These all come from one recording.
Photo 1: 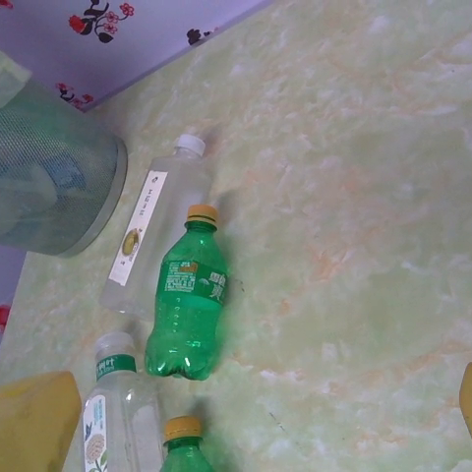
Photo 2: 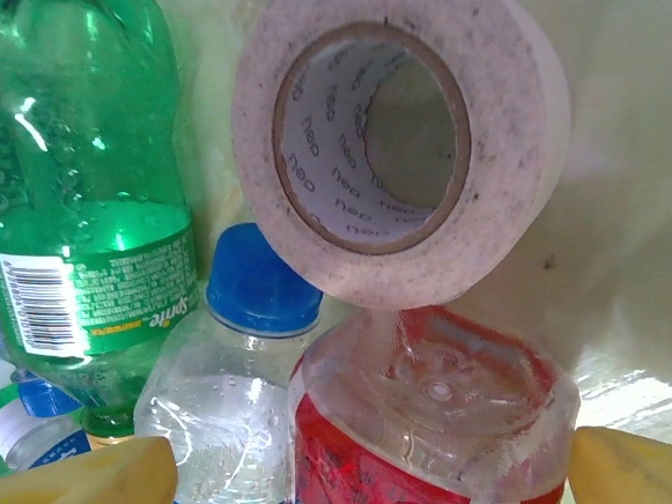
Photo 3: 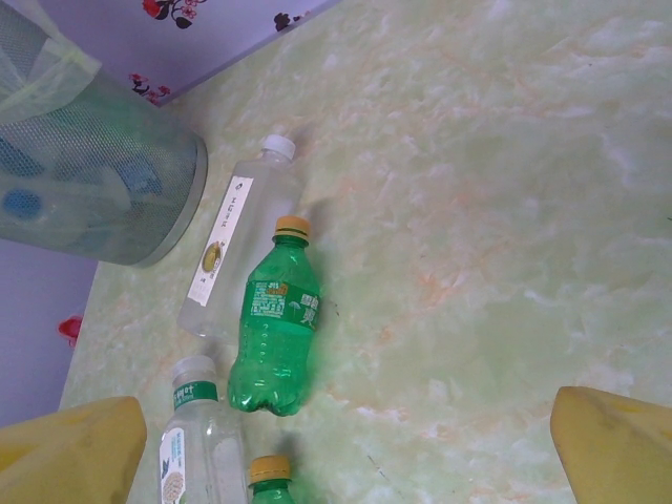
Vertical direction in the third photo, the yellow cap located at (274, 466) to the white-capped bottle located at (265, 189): up.
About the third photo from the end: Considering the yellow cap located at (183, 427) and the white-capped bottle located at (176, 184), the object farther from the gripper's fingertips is the white-capped bottle.
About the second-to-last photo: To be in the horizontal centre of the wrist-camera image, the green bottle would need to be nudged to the right.
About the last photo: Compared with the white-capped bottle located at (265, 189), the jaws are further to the right in the image.
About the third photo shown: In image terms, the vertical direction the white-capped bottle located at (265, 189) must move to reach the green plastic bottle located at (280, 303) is down.
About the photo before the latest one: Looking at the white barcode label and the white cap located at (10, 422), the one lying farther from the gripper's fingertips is the white cap.
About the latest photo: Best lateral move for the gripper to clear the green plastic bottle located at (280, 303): right.
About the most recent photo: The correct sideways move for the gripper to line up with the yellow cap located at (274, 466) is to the left.
